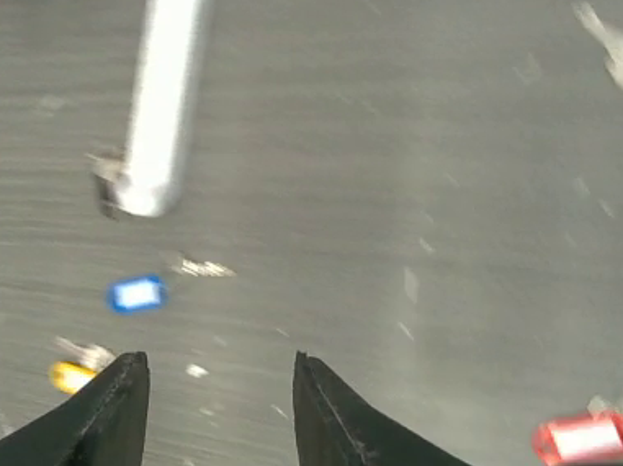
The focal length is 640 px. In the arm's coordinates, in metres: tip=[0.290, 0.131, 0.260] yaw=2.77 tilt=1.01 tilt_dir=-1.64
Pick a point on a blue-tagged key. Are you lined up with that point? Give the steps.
Blue-tagged key: at (133, 295)
Spot straight below the gripper: (407, 347)
Offset right in the picture ~ -0.189 m
Offset up in the picture ~ 0.036 m
Picture right, in the arm's axes = (cos(yaw), sin(yaw)) = (cos(2.77), sin(2.77)) = (-0.932, 0.363)
Picture up, in the arm's axes = (-sin(yaw), cos(yaw)) = (-0.363, -0.932)
Move = offset right * picture right + offset up * picture up = -0.189 * (-0.932, 0.363) + 0.036 * (-0.363, -0.932) = (0.163, -0.102) m
New position = tip + move = (0.290, 0.131) + (0.163, -0.102) = (0.453, 0.029) m
Distance to move = sqrt(0.163**2 + (-0.102)**2) = 0.192 m
Lined up (within 0.02 m)? 0.192 >= 0.02, so no
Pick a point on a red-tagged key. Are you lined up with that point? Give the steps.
Red-tagged key: at (591, 437)
Spot straight below the gripper: (407, 347)
Offset right in the picture ~ 0.094 m
Offset up in the picture ~ -0.047 m
Picture right, in the arm's axes = (cos(yaw), sin(yaw)) = (cos(2.77), sin(2.77)) = (-0.932, 0.363)
Picture up, in the arm's axes = (-sin(yaw), cos(yaw)) = (-0.363, -0.932)
Move = offset right * picture right + offset up * picture up = 0.094 * (-0.932, 0.363) + (-0.047) * (-0.363, -0.932) = (-0.071, 0.078) m
New position = tip + move = (0.290, 0.131) + (-0.071, 0.078) = (0.219, 0.209) m
Distance to move = sqrt((-0.071)**2 + 0.078**2) = 0.105 m
Lined up (within 0.02 m)? 0.105 >= 0.02, so no
